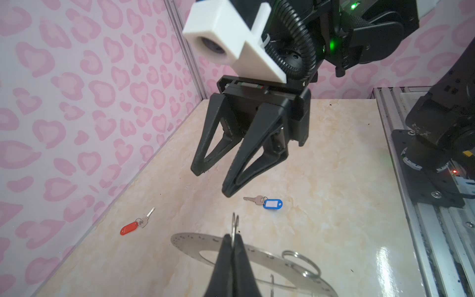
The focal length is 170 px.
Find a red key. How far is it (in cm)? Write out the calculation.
Location: (131, 227)
Opposite edges: (120, 232), (138, 223)
Size in the image = sqrt((138 - 120)**2 + (232 - 223)**2) = 20 px
Real size ~ 5.2 cm
Depth = focal length * real size / size in the image = 170 * 5.2 / 20 = 44.2 cm
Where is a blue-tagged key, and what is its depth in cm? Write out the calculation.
Location: (271, 203)
Opposite edges: (263, 204), (282, 204)
Size in the image = 282 - 263 = 19 px
Real size ~ 4.3 cm
Depth = focal length * real size / size in the image = 170 * 4.3 / 19 = 38.5 cm
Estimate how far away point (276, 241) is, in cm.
33.9
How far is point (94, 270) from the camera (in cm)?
38.8
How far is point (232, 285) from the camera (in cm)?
6.5
